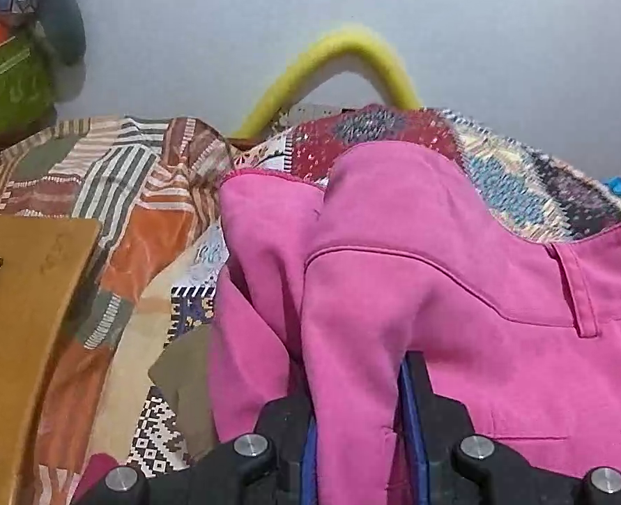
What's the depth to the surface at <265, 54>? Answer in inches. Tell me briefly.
About 47.4 in from the camera.
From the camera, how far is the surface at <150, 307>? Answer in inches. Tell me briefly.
Estimated at 17.8 in.
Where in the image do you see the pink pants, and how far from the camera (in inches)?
<502, 351>, 5.1 in
